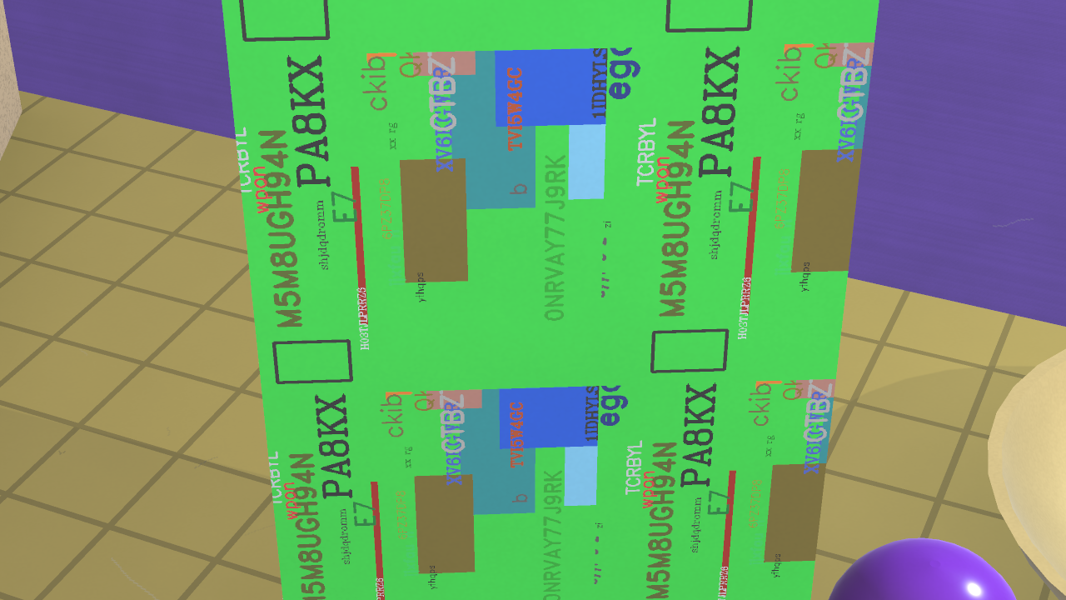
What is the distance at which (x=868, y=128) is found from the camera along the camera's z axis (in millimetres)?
853

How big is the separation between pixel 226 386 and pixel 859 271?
0.495 meters

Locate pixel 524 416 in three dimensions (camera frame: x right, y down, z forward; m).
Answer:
(-0.001, 0.019, 0.294)

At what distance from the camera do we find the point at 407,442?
296mm

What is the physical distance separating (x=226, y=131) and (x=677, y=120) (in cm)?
77.9

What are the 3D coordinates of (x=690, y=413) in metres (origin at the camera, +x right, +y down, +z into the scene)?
(0.026, 0.018, 0.295)

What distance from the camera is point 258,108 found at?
0.856 feet

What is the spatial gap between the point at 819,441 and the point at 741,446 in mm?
13

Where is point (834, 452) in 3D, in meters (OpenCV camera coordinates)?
(0.073, 0.037, 0.440)

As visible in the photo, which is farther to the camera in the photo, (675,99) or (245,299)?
(245,299)

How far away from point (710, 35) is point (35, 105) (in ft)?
1.253

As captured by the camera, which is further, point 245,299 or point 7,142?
point 7,142

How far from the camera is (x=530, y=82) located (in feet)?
0.856

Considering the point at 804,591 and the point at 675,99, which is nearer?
the point at 675,99

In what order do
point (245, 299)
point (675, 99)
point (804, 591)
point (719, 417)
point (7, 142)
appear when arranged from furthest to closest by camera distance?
point (7, 142) > point (245, 299) > point (804, 591) > point (719, 417) > point (675, 99)

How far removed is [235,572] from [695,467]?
0.468ft

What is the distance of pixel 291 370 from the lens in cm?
28.7

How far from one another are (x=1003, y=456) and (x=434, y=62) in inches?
7.51

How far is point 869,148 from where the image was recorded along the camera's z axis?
0.858m

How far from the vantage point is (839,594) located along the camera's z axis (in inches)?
14.00

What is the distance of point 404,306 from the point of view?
0.281m

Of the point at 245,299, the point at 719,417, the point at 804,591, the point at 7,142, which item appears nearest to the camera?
the point at 719,417

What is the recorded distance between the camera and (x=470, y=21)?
0.255 m
